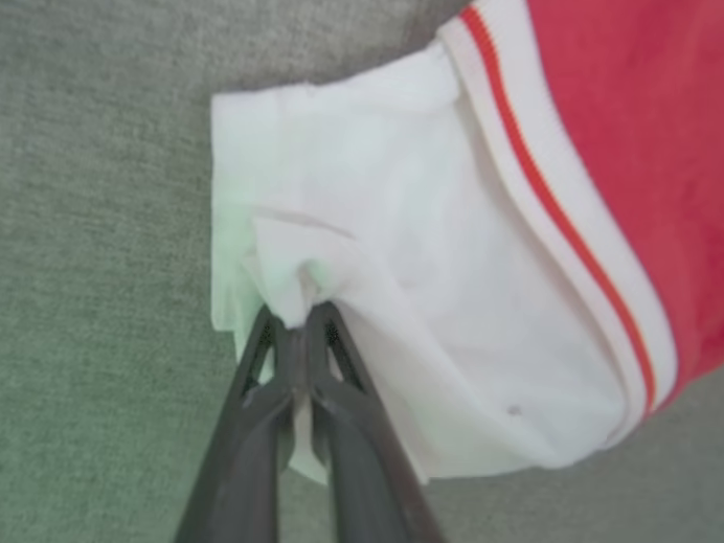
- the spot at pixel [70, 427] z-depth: 0.097m
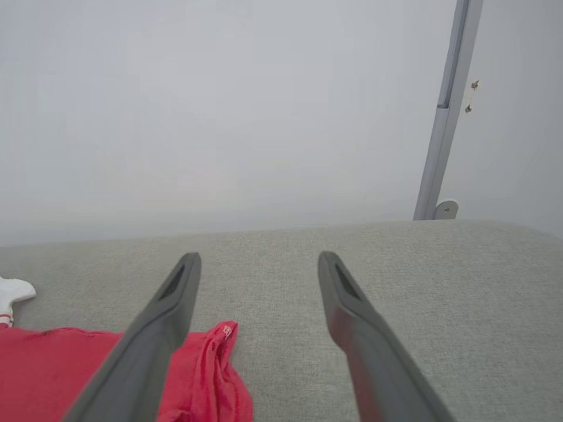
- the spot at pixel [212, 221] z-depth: 0.572m
